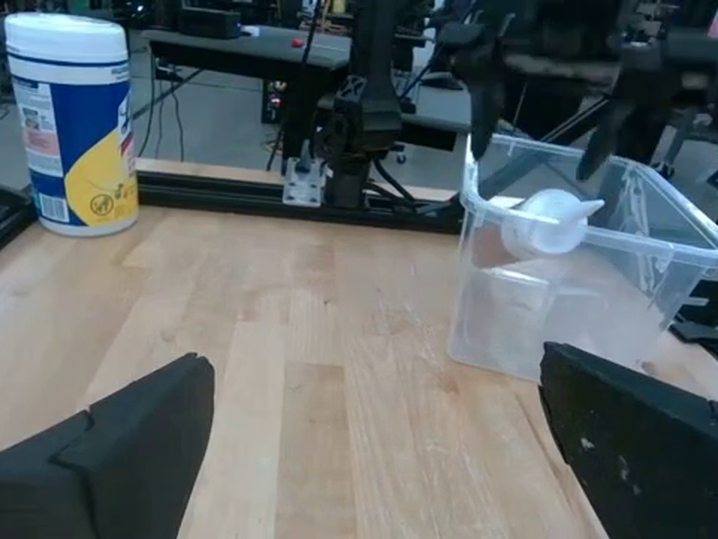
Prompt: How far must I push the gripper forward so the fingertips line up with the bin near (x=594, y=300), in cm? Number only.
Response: 23.7

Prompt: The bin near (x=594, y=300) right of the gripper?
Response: Yes

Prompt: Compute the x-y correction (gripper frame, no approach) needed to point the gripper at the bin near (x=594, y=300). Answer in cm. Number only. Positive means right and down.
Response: (18.8, 8.6)

